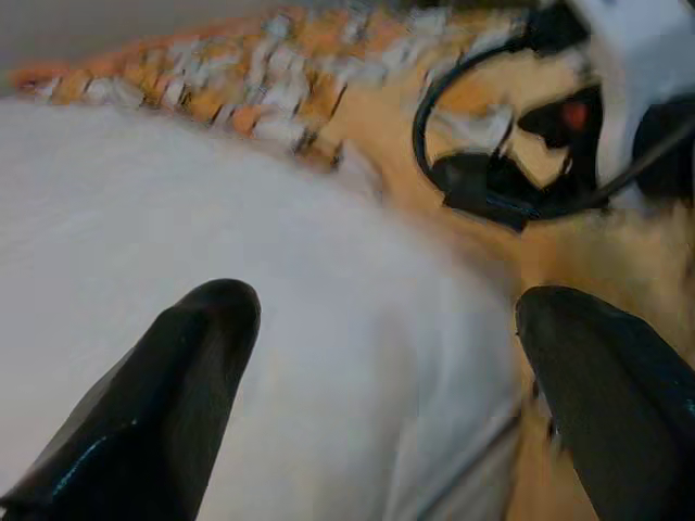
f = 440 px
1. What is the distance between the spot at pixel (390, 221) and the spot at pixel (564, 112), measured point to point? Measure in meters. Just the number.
0.163
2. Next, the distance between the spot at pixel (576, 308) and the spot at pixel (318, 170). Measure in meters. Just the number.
0.394
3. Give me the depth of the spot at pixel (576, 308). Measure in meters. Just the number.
0.084
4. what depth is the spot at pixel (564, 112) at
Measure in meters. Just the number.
0.231
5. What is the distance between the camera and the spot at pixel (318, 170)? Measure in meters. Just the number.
0.455
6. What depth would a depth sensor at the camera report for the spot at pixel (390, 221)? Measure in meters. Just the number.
0.366
